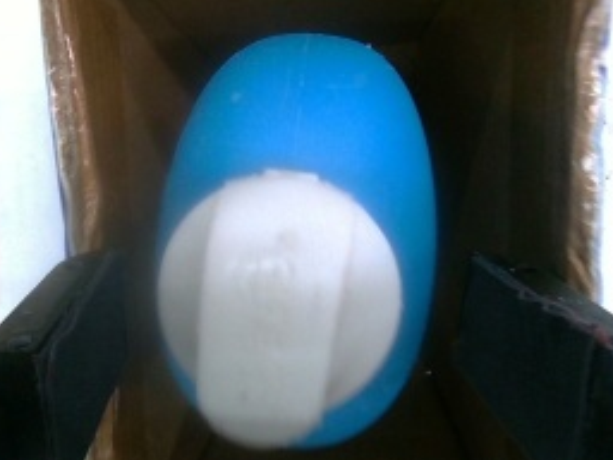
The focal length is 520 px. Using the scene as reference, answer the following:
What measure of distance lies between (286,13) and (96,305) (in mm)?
134

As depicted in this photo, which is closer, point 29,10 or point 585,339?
point 585,339

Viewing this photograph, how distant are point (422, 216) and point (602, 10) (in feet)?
0.158

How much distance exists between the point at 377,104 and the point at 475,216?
0.245ft

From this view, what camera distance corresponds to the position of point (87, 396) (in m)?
0.072

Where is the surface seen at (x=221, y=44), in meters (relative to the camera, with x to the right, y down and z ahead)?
(-0.032, -0.069, 0.194)

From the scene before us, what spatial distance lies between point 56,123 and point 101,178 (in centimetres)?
1.5

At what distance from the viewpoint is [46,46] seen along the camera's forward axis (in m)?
0.100

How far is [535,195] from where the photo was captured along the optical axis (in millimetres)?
111

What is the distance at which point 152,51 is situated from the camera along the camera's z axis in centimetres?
14.7

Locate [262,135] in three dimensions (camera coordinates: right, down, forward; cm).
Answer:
(-0.7, -1.4, 7.7)

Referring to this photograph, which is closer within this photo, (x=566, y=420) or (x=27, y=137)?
(x=566, y=420)

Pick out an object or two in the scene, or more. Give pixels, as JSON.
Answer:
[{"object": "white ribbed cap", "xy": [295, 240]}]

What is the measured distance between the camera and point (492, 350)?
0.088m

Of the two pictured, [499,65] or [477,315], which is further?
[499,65]

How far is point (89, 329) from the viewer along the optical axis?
0.074 metres

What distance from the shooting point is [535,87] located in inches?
4.42

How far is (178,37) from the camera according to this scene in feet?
0.560
